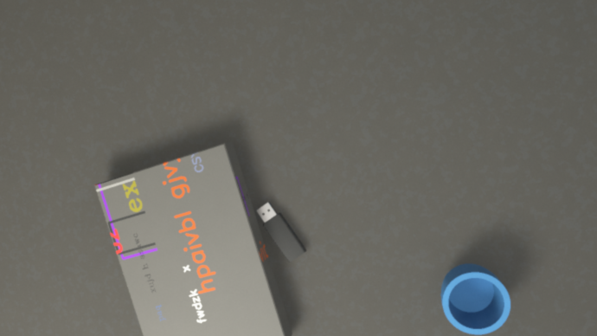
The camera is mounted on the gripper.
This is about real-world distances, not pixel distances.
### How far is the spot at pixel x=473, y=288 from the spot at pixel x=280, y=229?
15 cm

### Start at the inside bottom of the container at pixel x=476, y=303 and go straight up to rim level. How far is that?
3 cm

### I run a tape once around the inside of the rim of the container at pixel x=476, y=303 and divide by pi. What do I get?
4 cm

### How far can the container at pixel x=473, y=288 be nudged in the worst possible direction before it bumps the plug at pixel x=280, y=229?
10 cm

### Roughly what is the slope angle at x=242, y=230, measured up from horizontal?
0°

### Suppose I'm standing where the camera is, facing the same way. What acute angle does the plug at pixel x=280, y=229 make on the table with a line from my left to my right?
54°

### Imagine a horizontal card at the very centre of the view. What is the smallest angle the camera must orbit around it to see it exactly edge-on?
79°

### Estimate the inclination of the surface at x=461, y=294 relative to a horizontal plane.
0°

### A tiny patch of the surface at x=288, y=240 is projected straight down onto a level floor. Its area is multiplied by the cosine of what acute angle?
0°

